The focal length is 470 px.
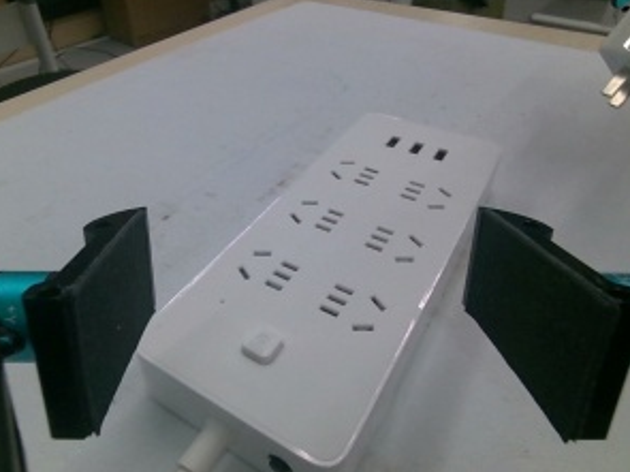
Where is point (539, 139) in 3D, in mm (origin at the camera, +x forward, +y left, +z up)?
(346, -159, 69)

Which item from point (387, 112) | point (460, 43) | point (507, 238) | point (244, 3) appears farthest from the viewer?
point (244, 3)

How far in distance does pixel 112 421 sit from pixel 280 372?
0.238ft

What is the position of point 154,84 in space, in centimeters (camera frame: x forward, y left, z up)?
(41.1, 14.7, 13.9)

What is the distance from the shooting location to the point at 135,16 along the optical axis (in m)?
2.314

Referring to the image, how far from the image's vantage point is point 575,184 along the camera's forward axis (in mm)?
304

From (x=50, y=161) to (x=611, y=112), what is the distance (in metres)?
0.427

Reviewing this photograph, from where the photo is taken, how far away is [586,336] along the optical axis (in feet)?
0.250

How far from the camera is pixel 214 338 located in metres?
0.168

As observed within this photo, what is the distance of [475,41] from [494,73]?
0.282ft

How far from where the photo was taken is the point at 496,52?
1.566 ft

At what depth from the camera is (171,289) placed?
0.739 feet

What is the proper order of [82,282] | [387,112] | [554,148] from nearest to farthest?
[82,282] → [554,148] → [387,112]

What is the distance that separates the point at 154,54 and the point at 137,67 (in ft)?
0.229

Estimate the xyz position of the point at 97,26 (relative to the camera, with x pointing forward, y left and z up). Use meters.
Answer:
(2.429, 1.200, 1.155)

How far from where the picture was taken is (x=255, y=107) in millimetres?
376

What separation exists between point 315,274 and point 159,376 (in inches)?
2.90

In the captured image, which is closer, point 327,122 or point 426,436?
point 426,436

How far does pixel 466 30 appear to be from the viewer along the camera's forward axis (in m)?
0.530

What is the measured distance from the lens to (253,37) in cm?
50.8

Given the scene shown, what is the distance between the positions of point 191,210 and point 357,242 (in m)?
0.113

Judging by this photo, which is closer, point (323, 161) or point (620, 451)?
point (620, 451)

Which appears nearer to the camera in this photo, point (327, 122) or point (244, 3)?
point (327, 122)
